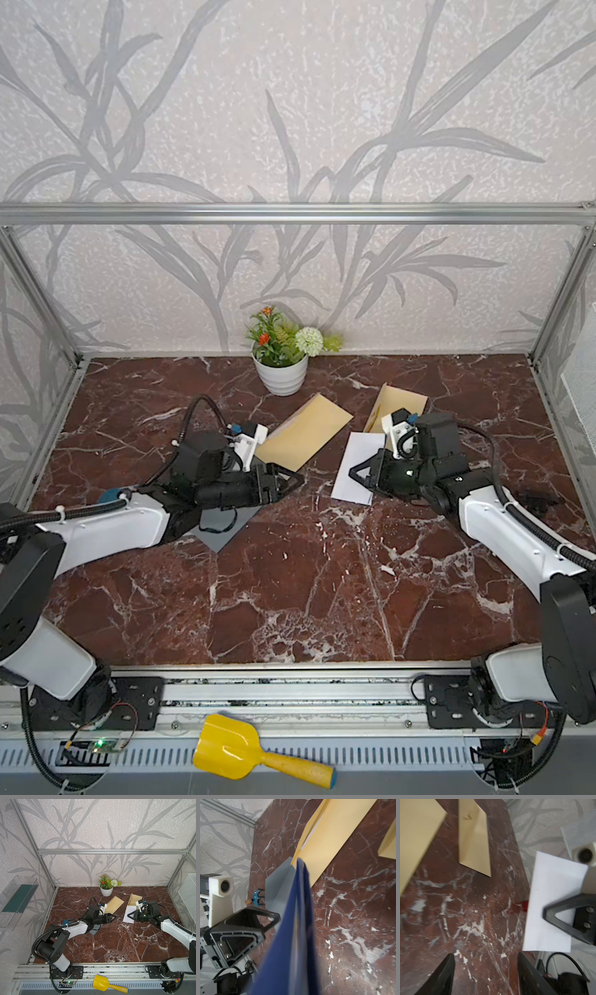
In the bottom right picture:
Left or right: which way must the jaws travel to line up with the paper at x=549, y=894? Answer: Right
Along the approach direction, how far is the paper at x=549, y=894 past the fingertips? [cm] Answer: 7.4 centimeters
